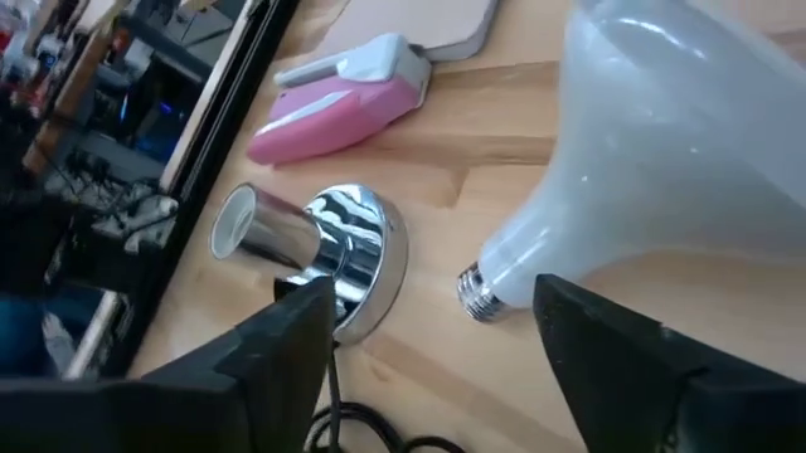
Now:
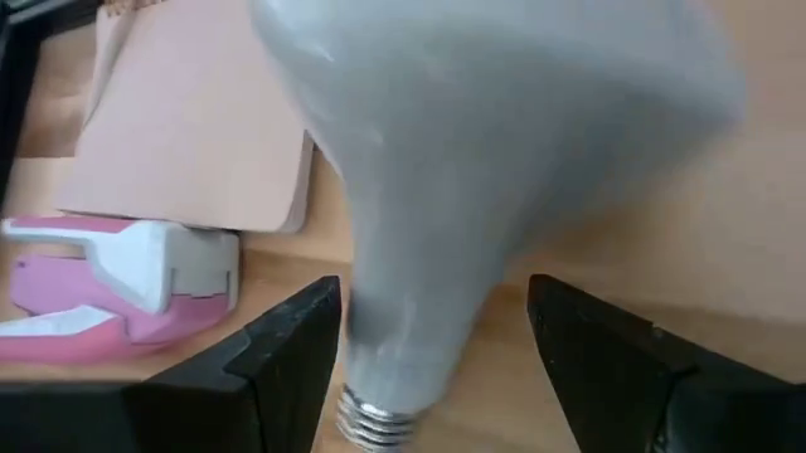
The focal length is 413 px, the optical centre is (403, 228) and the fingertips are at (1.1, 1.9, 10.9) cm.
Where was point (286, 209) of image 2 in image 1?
[475, 26]
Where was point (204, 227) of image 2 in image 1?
[416, 45]
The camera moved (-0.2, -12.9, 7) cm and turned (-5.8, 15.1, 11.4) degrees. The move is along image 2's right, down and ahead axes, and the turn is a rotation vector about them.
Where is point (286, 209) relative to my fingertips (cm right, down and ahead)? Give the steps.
Same point in image 1: (475, 26)
Lens distortion: small
Without the rotation = (475, 26) rotated by (5.8, -15.1, -11.4) degrees = (319, -29)
Parallax in y = -29 - 209 = -238 px
Pixels from centre = -29 - 228 = -257 px
Depth = (focal length · move down - pixels from centre · move ahead) / parallax = (413 · (-12.9) - (-257) · 7) / (-238) = (-5327.7 - (-1799)) / (-238) = -3528.7 / (-238) = 14.8 cm
Right of the camera = (x - centre x) · depth / focal length = (286 - 403) · 14.8 / 413 = -4.2 cm
Down from the camera = (y - centre y) · depth / focal length = (209 - 228) · 14.8 / 413 = -0.7 cm
From the fingertips = (right, down, depth) - fingertips = (-4.2, -0.7, 14.8) - (1.1, 1.9, 10.9) = (-5.3, -2.6, 3.9) cm
Between the fingers? no
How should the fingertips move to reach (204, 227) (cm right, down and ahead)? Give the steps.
Same point in image 1: (416, 45)
Lens distortion: small
Without the rotation = (416, 45) rotated by (5.8, -15.1, -11.4) degrees = (259, -4)
Parallax in y = -4 - 227 = -231 px
Pixels from centre = -4 - 228 = -232 px
Depth = (focal length · move down - pixels from centre · move ahead) / parallax = (413 · (-12.9) - (-232) · 7) / (-231) = (-5327.7 - (-1624)) / (-231) = -3703.7 / (-231) = 16.0 cm
Right of the camera = (x - centre x) · depth / focal length = (204 - 403) · 16.0 / 413 = -7.7 cm
Down from the camera = (y - centre y) · depth / focal length = (227 - 228) · 16.0 / 413 = 0.0 cm
From the fingertips = (right, down, depth) - fingertips = (-7.7, 0.0, 16.0) - (1.1, 1.9, 10.9) = (-8.8, -1.9, 5.1) cm
Between the fingers? no
